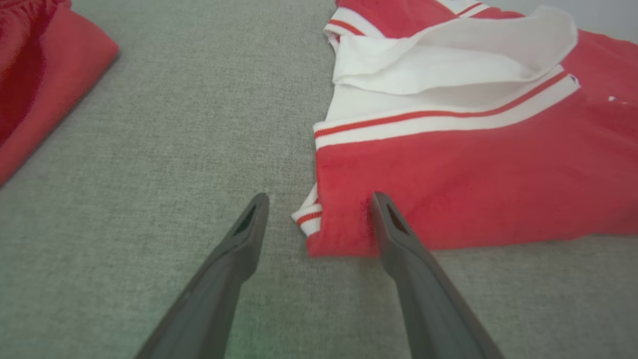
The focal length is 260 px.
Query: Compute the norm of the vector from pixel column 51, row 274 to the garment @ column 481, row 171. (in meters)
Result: approx. 0.194 meters
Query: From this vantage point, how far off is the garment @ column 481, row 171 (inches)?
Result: approx. 4.9 inches
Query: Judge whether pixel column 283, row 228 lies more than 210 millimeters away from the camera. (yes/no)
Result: no
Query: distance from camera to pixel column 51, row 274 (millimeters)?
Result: approx. 93 millimeters
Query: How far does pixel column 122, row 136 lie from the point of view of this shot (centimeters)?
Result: approx. 12.5 centimeters
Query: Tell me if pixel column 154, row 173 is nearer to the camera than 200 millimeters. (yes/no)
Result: yes
